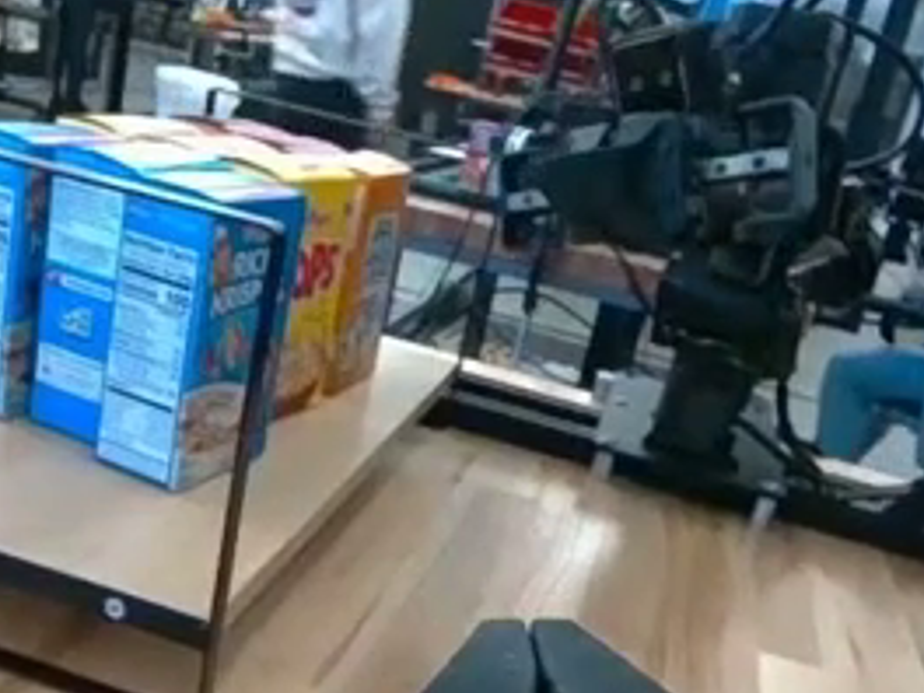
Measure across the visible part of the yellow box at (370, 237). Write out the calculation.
Actual size ≈ 12.7 cm
Endpoints: (357, 378), (378, 155)
Size in pixels = √((378 - 357)² + (378 - 155)²) = 224 px
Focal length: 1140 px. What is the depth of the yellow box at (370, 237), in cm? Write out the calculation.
Depth = focal length × actual size / size in pixels = 1140 × 12.7 / 224 = 64.6 cm
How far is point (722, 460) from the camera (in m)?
0.740
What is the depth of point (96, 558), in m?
0.400
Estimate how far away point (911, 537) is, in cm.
72.5
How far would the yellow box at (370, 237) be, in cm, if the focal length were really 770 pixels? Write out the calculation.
Depth = focal length × actual size / size in pixels = 770 × 12.7 / 224 = 43.7 cm
